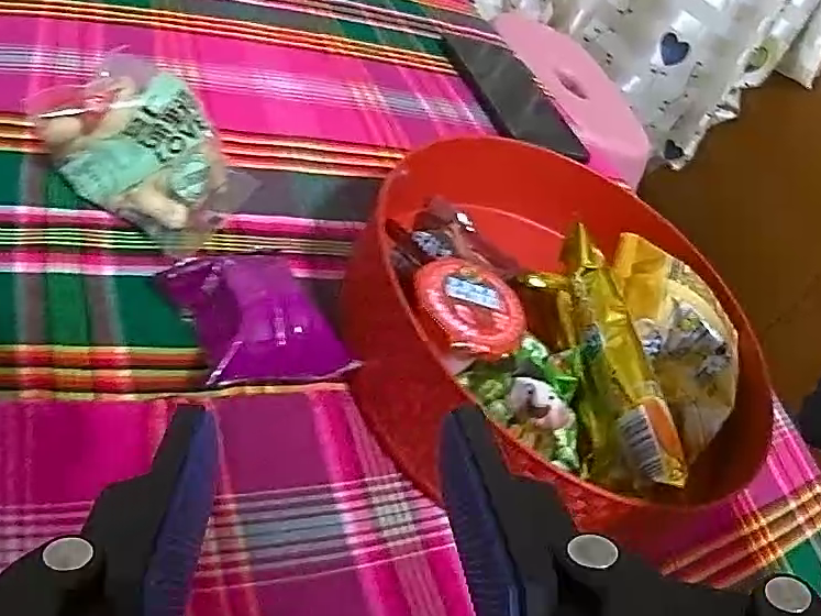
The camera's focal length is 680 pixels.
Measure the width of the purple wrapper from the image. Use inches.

approximately 1.8 inches

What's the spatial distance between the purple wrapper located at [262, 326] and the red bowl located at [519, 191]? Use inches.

approximately 7.9 inches

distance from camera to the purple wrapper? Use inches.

approximately 9.3 inches

